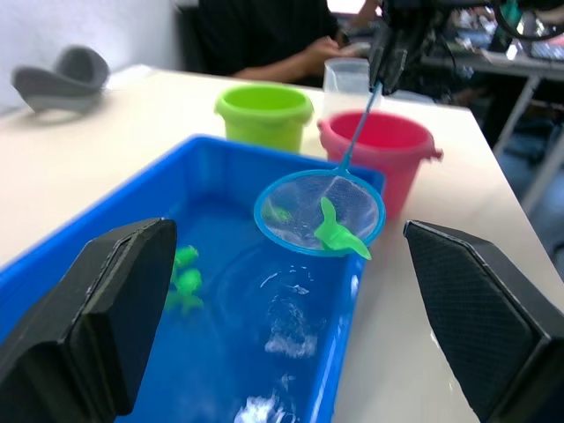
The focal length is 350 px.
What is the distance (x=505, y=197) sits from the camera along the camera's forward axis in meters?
0.41

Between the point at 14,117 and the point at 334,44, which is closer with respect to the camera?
the point at 14,117

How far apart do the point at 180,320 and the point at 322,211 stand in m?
0.12

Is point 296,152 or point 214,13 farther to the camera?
point 214,13

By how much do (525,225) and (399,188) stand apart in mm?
175

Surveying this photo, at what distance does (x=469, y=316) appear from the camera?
68 millimetres

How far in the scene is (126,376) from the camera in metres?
0.06

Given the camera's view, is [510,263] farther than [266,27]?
No

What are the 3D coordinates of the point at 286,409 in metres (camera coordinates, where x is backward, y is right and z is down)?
(-0.184, 0.003, 0.107)

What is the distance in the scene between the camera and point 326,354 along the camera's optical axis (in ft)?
0.50

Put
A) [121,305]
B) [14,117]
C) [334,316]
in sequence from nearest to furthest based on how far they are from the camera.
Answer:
[121,305]
[334,316]
[14,117]

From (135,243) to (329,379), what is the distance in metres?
0.10

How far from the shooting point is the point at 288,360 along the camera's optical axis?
20.4cm

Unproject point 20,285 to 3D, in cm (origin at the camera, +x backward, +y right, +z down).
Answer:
(-19.5, -14.7, 4.3)

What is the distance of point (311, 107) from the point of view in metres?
0.34

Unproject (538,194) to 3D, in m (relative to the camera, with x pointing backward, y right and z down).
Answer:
(-1.152, 0.866, -0.050)

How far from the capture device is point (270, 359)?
20.5 centimetres

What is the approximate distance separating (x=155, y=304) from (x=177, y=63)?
0.99 m

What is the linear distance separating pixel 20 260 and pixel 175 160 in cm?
13.8

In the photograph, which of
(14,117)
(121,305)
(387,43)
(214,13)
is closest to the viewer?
(121,305)

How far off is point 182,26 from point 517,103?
143.5cm

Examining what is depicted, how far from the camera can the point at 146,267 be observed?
0.07 metres

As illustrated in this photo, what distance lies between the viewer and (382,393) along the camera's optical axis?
190 mm
